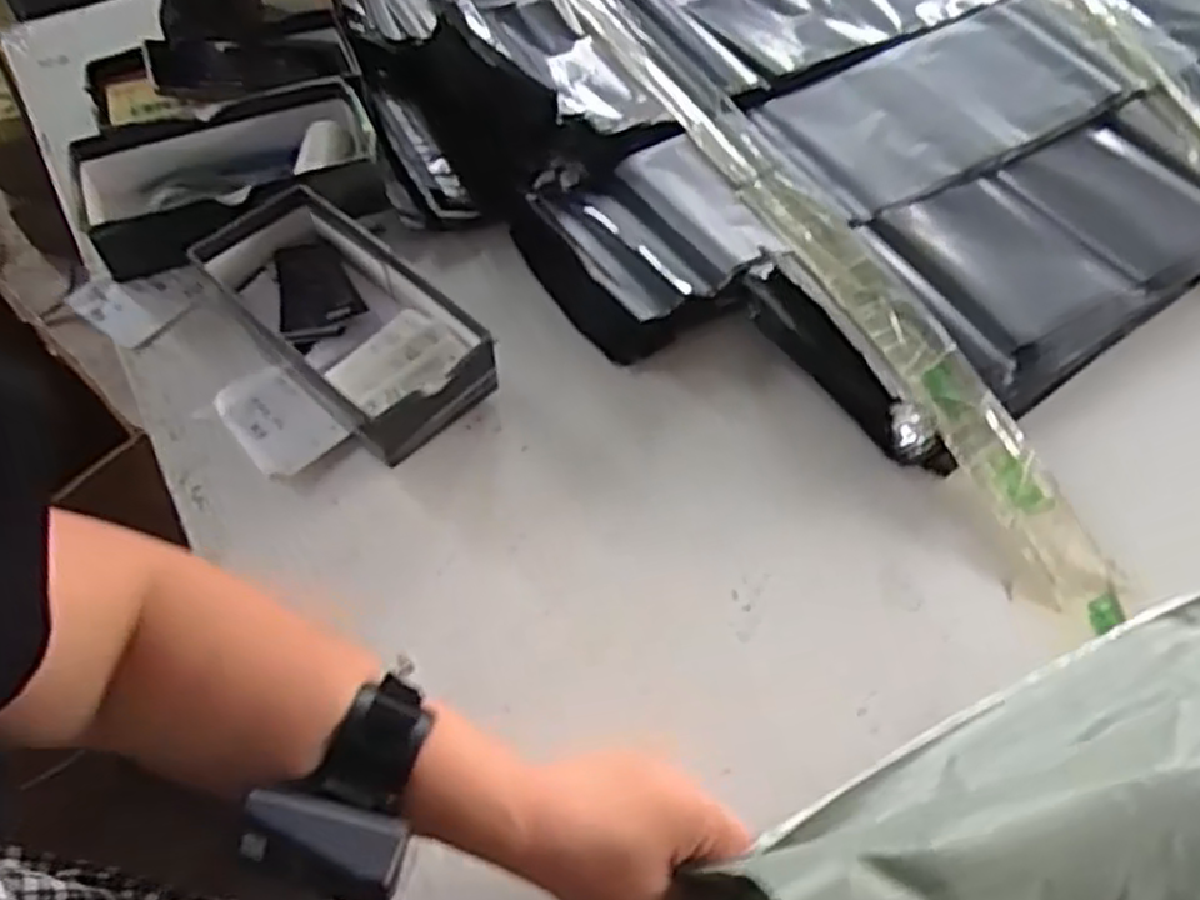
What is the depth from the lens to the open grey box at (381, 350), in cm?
69.2
